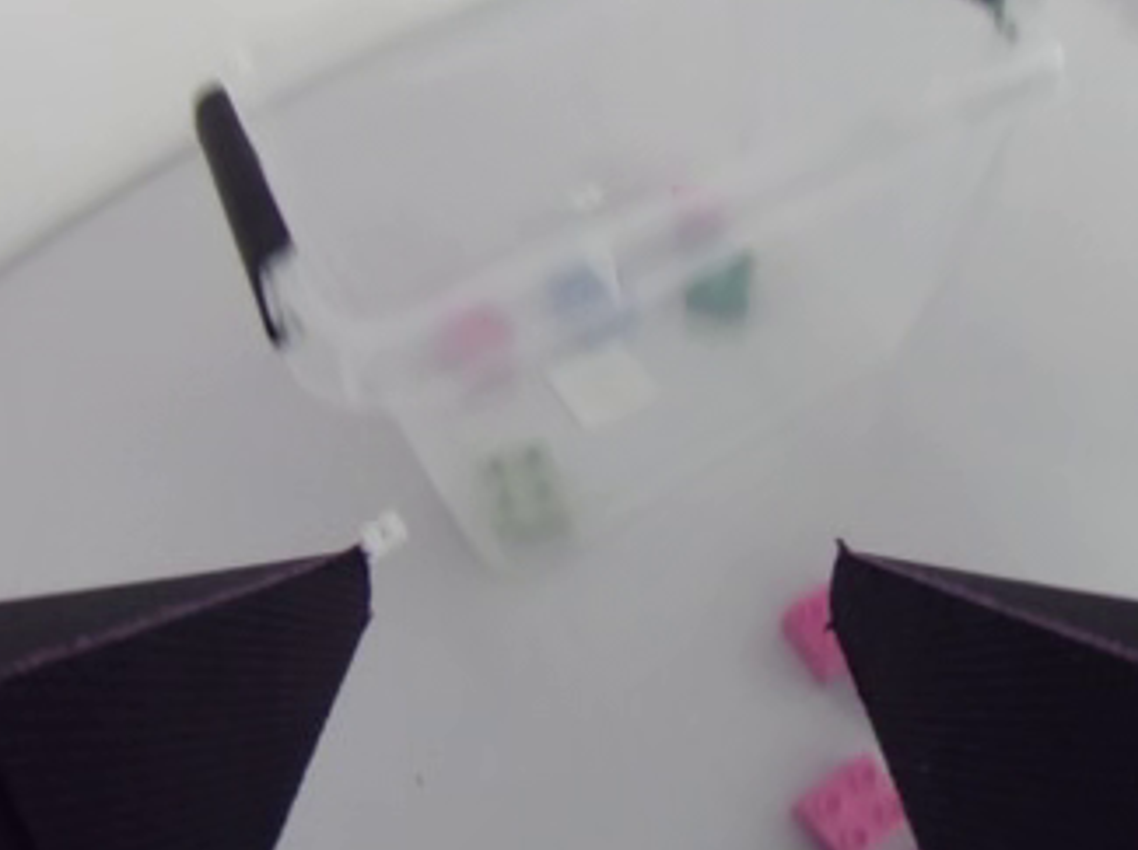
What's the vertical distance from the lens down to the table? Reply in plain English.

The lens's height over the table is 30.0 cm.

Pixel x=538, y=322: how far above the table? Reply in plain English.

Measured up from the table, pixel x=538, y=322 is at 16.7 cm.

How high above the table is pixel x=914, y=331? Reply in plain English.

Measured up from the table, pixel x=914, y=331 is at 0.0 cm.

